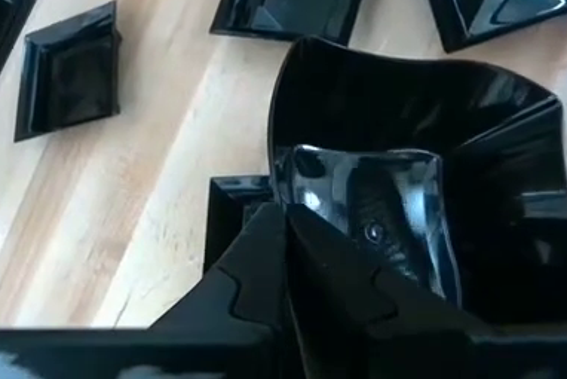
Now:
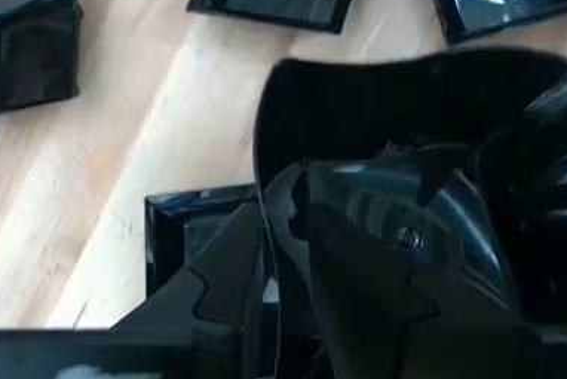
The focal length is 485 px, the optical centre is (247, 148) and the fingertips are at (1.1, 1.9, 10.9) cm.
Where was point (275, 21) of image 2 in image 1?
[289, 38]
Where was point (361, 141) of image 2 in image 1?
[356, 136]
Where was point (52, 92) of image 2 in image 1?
[98, 111]
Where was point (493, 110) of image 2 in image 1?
[467, 123]
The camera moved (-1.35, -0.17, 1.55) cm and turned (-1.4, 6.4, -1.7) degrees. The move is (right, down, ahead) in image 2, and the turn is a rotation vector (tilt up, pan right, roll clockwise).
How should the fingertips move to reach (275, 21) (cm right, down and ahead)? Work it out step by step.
Match in image 1: (289, 38)
Lens distortion: small
Corrected for the turn = (289, 38) rotated by (1.4, -6.4, 1.7) degrees = (238, 26)
Shift in x = 238 − 275 = -37 px
Pixels from centre = 238 − 247 = -9 px
Depth = (focal length × move right − pixels from centre × move ahead) ÷ shift = (485 × (-1.35) − (-9) × 1.55) ÷ (-37) = (-654.75 − (-13.95)) ÷ (-37) = -640.8 ÷ (-37) = 17.3 cm
Right of the camera = (x − centre x) × depth ÷ focal length = (275 − 247) × 17.3 ÷ 485 = 1.0 cm
Down from the camera = (y − centre y) × depth ÷ focal length = (21 − 148) × 17.3 ÷ 485 = -4.5 cm
From the fingertips = (right, down, depth) − fingertips = (1.0, -4.5, 17.3) − (1.1, 1.9, 10.9) = (-0.1, -6.4, 6.4) cm
Is that point where the fingertips would close? no
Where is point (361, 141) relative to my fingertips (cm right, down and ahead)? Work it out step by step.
Match in image 1: (356, 136)
Lens distortion: small
Corrected for the turn = (356, 136) rotated by (1.4, -6.4, 1.7) degrees = (301, 127)
Shift in x = 301 − 361 = -60 px
Pixels from centre = 301 − 247 = 54 px
Depth = (focal length × move right − pixels from centre × move ahead) ÷ shift = (485 × (-1.35) − 54 × 1.55) ÷ (-60) = (-654.75 − 83.7) ÷ (-60) = -738.45 ÷ (-60) = 12.3 cm
Right of the camera = (x − centre x) × depth ÷ focal length = (361 − 247) × 12.3 ÷ 485 = 2.9 cm
Down from the camera = (y − centre y) × depth ÷ focal length = (141 − 148) × 12.3 ÷ 485 = -0.2 cm
From the fingertips = (right, down, depth) − fingertips = (2.9, -0.2, 12.3) − (1.1, 1.9, 10.9) = (1.8, -2.1, 1.4) cm
Is that point where the fingertips would close? no
